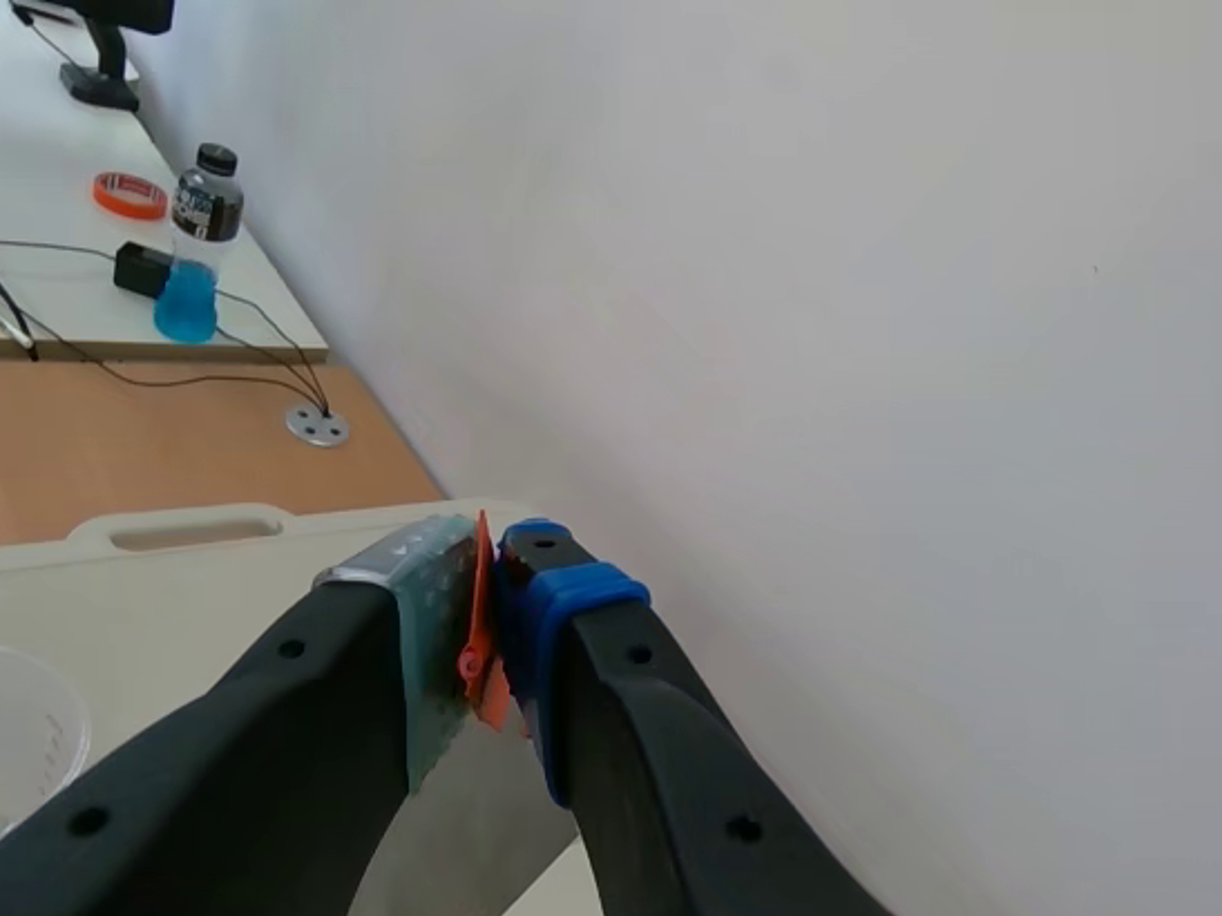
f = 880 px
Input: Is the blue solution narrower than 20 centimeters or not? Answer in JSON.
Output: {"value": true}
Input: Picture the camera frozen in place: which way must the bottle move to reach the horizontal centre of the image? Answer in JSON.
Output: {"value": "right"}
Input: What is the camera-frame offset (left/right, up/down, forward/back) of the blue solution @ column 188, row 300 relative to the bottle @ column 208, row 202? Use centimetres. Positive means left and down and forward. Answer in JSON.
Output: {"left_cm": 5.8, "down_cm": 8.2, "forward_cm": 8.3}
